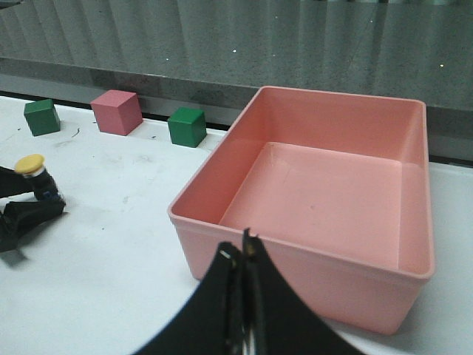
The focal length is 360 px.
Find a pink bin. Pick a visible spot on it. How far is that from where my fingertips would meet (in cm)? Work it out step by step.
Where the fingertips would meet: at (243, 268), depth ~ 11.7 cm
Pink bin: at (321, 170), depth ~ 55.9 cm
Ahead = object depth - fingertip depth = 55.9 - 11.7 = 44.2 cm
Right of the fingertips ~ 13.0 cm
Down from the fingertips ~ -3.0 cm
Distance = sqrt(ahead**2 + right**2 + down**2) = sqrt(44.2**2 + 13.0**2 + (-3.0)**2) = 46.2 cm
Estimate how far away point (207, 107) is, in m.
0.662
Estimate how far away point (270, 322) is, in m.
0.071
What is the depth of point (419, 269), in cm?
31.6
